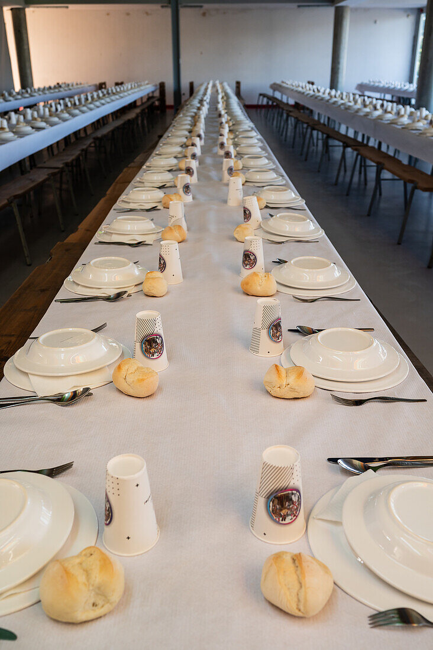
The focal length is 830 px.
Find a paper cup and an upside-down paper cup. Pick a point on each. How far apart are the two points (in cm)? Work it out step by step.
Paper cup: at (128, 507), depth ≈ 107.0 cm
Upside-down paper cup: at (279, 498), depth ≈ 109.2 cm
Gap in the image plane ≈ 19.8 cm
Depth gap = 109.2 - 107.0 = 2.2 cm
Distance = sqrt(gap in the image plane^2 + depth gap^2) = sqrt(19.8^2 + 2.2^2) = 19.9 cm
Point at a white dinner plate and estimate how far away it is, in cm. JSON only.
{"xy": [356, 384], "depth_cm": 147.6}
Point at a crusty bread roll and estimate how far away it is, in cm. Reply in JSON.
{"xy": [81, 586], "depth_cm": 99.6}
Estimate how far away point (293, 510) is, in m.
1.104
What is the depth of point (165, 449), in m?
1.304
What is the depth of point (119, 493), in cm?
106.5
